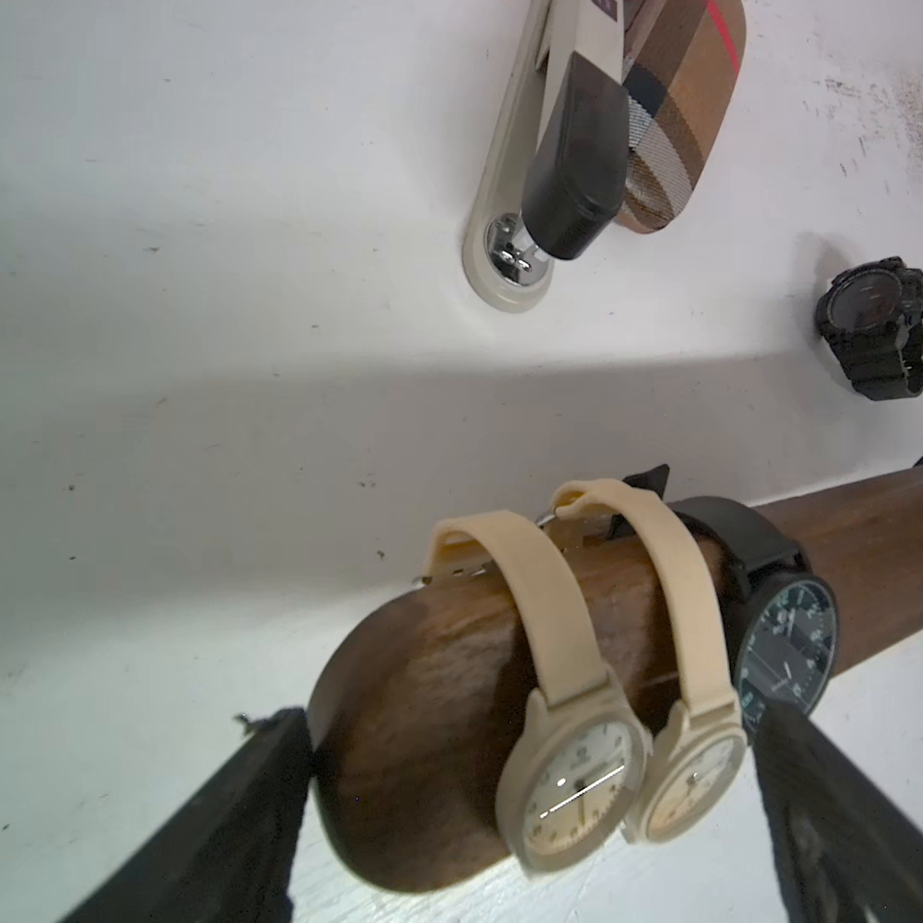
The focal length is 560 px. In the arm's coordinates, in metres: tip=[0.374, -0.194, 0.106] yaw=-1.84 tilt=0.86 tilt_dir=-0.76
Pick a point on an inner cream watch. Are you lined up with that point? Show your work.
Inner cream watch: pixel (686, 783)
Spot straight below the gripper: (535, 732)
Gap right in the image ≈ 0.040 m
Gap up in the image ≈ -0.015 m
Image right, in the arm's axes = (cos(yaw), sin(yaw)) = (cos(-1.84), sin(-1.84)) = (-0.266, -0.964)
Image up, in the arm's axes = (-sin(yaw), cos(yaw)) = (0.964, -0.266)
Move = gap right * image right + gap up * image up = 0.040 * (-0.266, -0.964) + (-0.015) * (0.964, -0.266) = (-0.025, -0.035) m
Goal = tip + move = (0.374, -0.194) + (-0.025, -0.035) = (0.349, -0.229) m
Distance to move = sqrt((-0.025)^2 + (-0.035)^2) = 0.043 m
Lined up (within 0.02 m)? 0.043 >= 0.02, so no
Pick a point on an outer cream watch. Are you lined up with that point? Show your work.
Outer cream watch: pixel (570, 779)
Spot straight below the gripper: (535, 732)
Gap right in the image ≈ 0.008 m
Gap up in the image ≈ -0.008 m
Image right, in the arm's axes = (cos(yaw), sin(yaw)) = (cos(-1.84), sin(-1.84)) = (-0.266, -0.964)
Image up, in the arm's axes = (-sin(yaw), cos(yaw)) = (0.964, -0.266)
Move = gap right * image right + gap up * image up = 0.008 * (-0.266, -0.964) + (-0.008) * (0.964, -0.266) = (-0.010, -0.006) m
Goal = tip + move = (0.374, -0.194) + (-0.010, -0.006) = (0.364, -0.200) m
Distance to move = sqrt((-0.010)^2 + (-0.006)^2) = 0.012 m
Lined up (within 0.02 m)? 0.012 < 0.02, so yes
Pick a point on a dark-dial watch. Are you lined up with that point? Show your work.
Dark-dial watch: pixel (786, 642)
Spot straight below the gripper: (535, 732)
Gap right in the image ≈ 0.070 m
Gap up in the image ≈ 0.010 m
Image right, in the arm's axes = (cos(yaw), sin(yaw)) = (cos(-1.84), sin(-1.84)) = (-0.266, -0.964)
Image up, in the arm's axes = (-sin(yaw), cos(yaw)) = (0.964, -0.266)
Move = gap right * image right + gap up * image up = 0.070 * (-0.266, -0.964) + 0.010 * (0.964, -0.266) = (-0.009, -0.070) m
Goal = tip + move = (0.374, -0.194) + (-0.009, -0.070) = (0.365, -0.264) m
Distance to move = sqrt((-0.009)^2 + (-0.070)^2) = 0.071 m
Lined up (within 0.02 m)? 0.071 >= 0.02, so no
